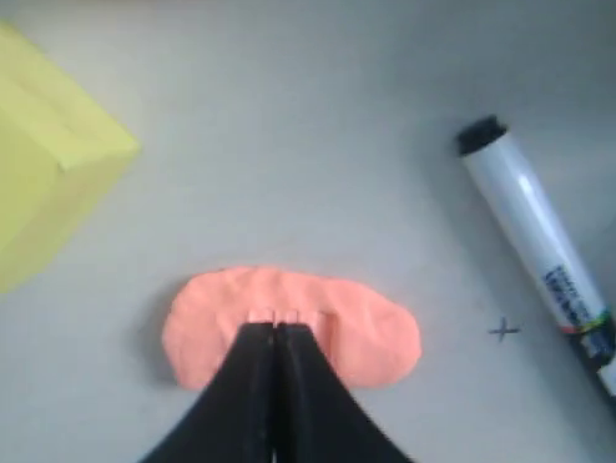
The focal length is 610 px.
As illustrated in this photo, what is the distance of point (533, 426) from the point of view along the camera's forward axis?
0.222 metres

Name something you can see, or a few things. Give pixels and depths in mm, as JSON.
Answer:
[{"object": "clay", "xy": [377, 331], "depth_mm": 206}]

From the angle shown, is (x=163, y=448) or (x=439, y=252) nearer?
(x=163, y=448)

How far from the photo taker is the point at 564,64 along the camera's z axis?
192 mm

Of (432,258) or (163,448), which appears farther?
(432,258)

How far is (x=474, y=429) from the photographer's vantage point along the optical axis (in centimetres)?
22.4

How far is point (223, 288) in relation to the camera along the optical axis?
208 mm

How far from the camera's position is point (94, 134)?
18.0 cm

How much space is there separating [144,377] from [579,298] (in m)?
0.150

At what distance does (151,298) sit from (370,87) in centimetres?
10.5

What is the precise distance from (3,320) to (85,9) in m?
0.115

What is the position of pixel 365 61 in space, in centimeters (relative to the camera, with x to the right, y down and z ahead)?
(1.8, -5.4, 19.4)

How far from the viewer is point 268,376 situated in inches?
3.73

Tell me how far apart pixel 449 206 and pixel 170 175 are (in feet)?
0.309

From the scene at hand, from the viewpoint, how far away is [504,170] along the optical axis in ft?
0.620

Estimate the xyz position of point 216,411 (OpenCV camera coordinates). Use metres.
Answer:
(-0.012, 0.024, 0.084)

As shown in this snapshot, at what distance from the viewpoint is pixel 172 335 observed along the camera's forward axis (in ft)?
0.690
